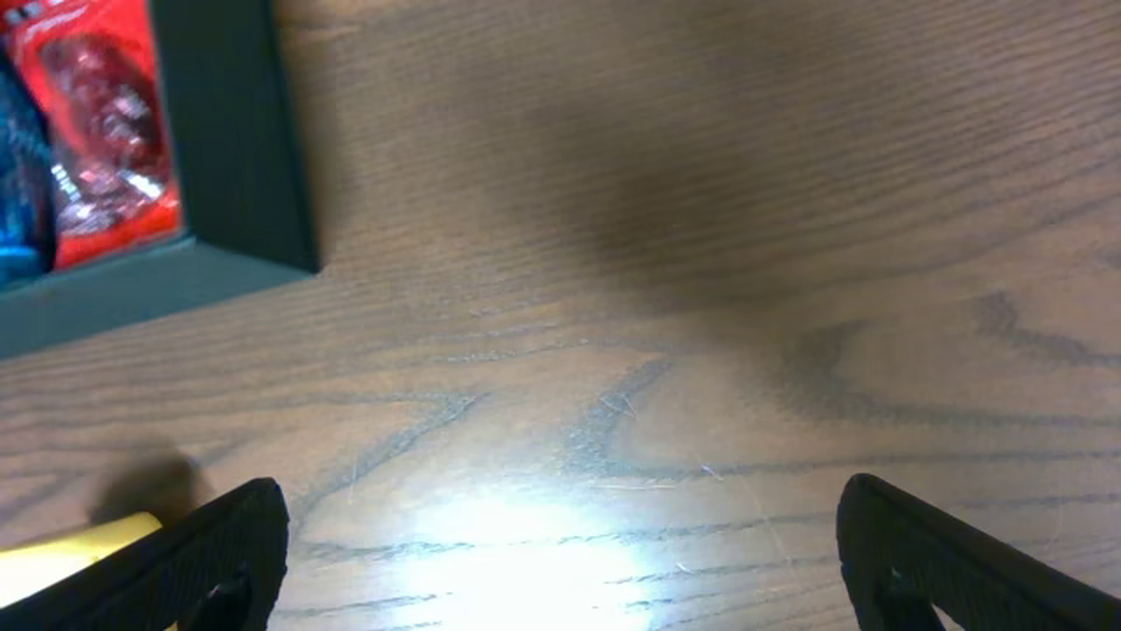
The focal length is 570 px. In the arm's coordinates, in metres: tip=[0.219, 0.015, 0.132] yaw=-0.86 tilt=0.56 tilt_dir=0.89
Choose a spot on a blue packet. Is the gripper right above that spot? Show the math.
Blue packet: pixel (28, 209)
Going straight down, the gripper lands at: (595, 439)
Offset right in the image ~ -0.233 m
Offset up in the image ~ 0.094 m
Image right, in the arm's axes = (cos(yaw), sin(yaw)) = (cos(-0.86), sin(-0.86)) = (0.652, -0.758)
Image up, in the arm's axes = (-sin(yaw), cos(yaw)) = (0.758, 0.652)
Move = offset right * image right + offset up * image up = -0.233 * (0.652, -0.758) + 0.094 * (0.758, 0.652) = (-0.081, 0.238) m
Goal = tip + move = (0.219, 0.015) + (-0.081, 0.238) = (0.138, 0.253) m
Length of the move = sqrt((-0.081)**2 + 0.238**2) = 0.251 m
Lined up (within 0.02 m)? 0.251 >= 0.02, so no
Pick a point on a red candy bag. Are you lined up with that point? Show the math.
Red candy bag: pixel (79, 41)
Going straight down, the gripper lands at: (595, 439)
Offset right in the image ~ -0.210 m
Offset up in the image ~ 0.162 m
Image right, in the arm's axes = (cos(yaw), sin(yaw)) = (cos(-0.86), sin(-0.86)) = (0.652, -0.758)
Image up, in the arm's axes = (-sin(yaw), cos(yaw)) = (0.758, 0.652)
Move = offset right * image right + offset up * image up = -0.210 * (0.652, -0.758) + 0.162 * (0.758, 0.652) = (-0.014, 0.265) m
Goal = tip + move = (0.219, 0.015) + (-0.014, 0.265) = (0.205, 0.280) m
Length of the move = sqrt((-0.014)**2 + 0.265**2) = 0.265 m
Lined up (within 0.02 m)? 0.265 >= 0.02, so no
